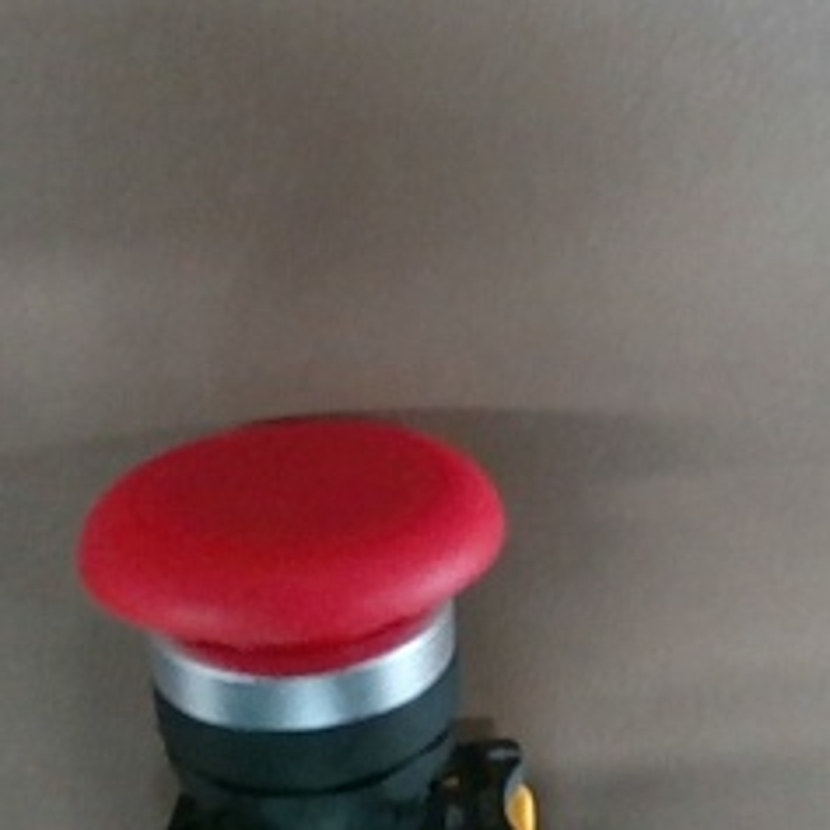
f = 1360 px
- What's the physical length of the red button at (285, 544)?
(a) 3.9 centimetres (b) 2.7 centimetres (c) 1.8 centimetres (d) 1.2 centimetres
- a
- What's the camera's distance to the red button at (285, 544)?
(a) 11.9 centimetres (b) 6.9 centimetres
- a
